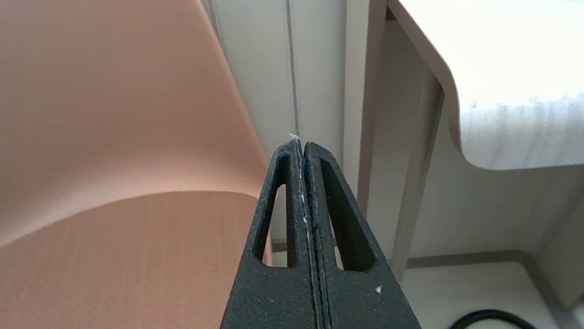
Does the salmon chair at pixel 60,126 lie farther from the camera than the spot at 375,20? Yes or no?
Yes

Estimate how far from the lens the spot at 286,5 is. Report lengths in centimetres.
51 cm

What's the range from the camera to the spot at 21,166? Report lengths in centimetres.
53 cm

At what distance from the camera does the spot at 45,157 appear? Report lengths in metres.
0.53 m

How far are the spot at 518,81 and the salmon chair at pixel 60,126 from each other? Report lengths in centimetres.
54 cm

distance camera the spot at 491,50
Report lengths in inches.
12 in

